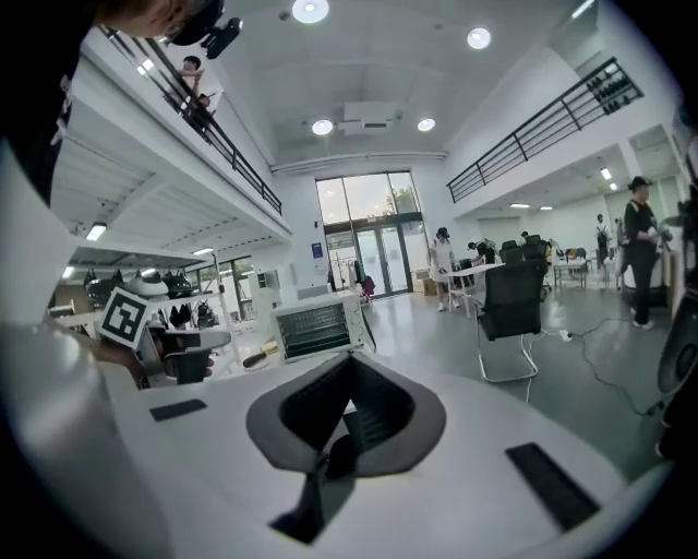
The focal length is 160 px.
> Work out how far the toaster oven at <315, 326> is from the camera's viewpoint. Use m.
Around 0.80 m.
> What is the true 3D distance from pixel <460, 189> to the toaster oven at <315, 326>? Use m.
approx 5.91 m
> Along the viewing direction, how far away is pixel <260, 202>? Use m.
It's roughly 2.81 m from the lens.
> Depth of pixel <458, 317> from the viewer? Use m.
The depth is 2.67 m.
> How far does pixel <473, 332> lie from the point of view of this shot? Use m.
2.01 m from the camera.
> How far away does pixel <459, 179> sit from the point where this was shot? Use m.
Roughly 4.29 m.
